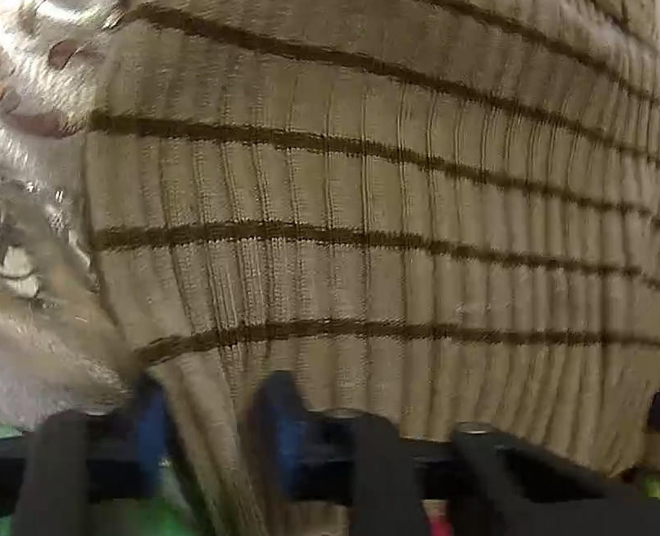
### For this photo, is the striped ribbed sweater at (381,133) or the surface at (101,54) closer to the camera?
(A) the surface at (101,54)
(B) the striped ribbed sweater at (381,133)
(A) the surface at (101,54)

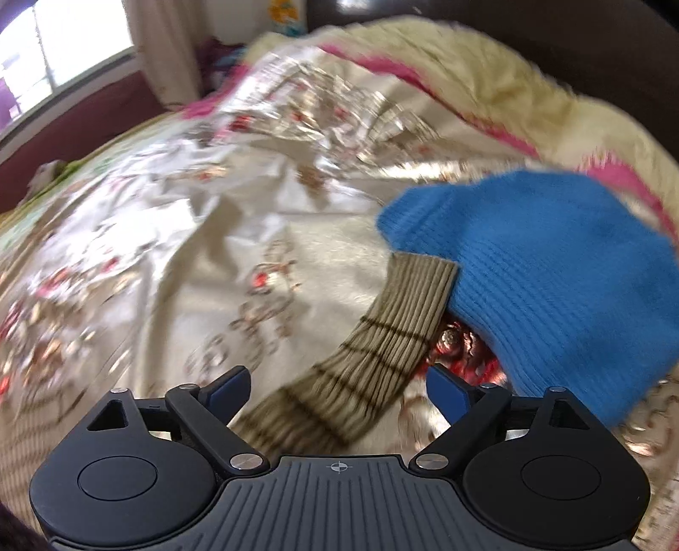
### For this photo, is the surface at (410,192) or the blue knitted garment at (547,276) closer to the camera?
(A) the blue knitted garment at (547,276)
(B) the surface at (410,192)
(A) the blue knitted garment at (547,276)

